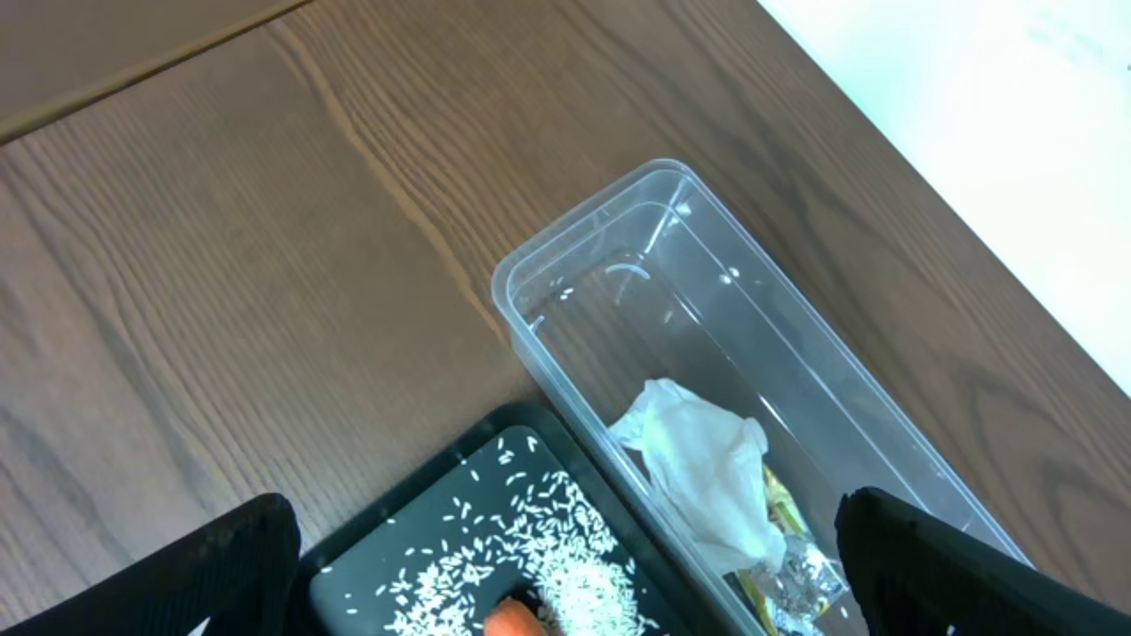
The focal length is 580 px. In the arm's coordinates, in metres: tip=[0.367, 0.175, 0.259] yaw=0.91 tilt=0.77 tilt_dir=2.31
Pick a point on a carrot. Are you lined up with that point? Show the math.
Carrot: pixel (513, 610)
Going straight down, the gripper lands at: (492, 500)
Offset right in the picture ≈ 0.013 m
Offset up in the picture ≈ -0.057 m
Picture right, in the arm's axes = (cos(yaw), sin(yaw)) = (cos(0.91), sin(0.91)) = (0.614, 0.790)
Picture up, in the arm's axes = (-sin(yaw), cos(yaw)) = (-0.790, 0.614)
Move = offset right × picture right + offset up × picture up = 0.013 × (0.614, 0.790) + (-0.057) × (-0.790, 0.614) = (0.053, -0.025) m
Goal = tip + move = (0.367, 0.175) + (0.053, -0.025) = (0.420, 0.150) m
Distance to move = √(0.053² + (-0.025)²) = 0.059 m
Lined up (within 0.02 m)? 0.059 ≥ 0.02, so no
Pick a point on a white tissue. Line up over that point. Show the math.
White tissue: pixel (700, 444)
Going straight down, the gripper lands at: (492, 500)
Offset right in the picture ≈ 0.126 m
Offset up in the picture ≈ 0.035 m
Picture right, in the arm's axes = (cos(yaw), sin(yaw)) = (cos(0.91), sin(0.91)) = (0.614, 0.790)
Picture up, in the arm's axes = (-sin(yaw), cos(yaw)) = (-0.790, 0.614)
Move = offset right × picture right + offset up × picture up = 0.126 × (0.614, 0.790) + 0.035 × (-0.790, 0.614) = (0.050, 0.121) m
Goal = tip + move = (0.367, 0.175) + (0.050, 0.121) = (0.417, 0.296) m
Distance to move = √(0.050² + 0.121²) = 0.131 m
Lined up already (within 0.02 m)? 0.131 ≥ 0.02, so no
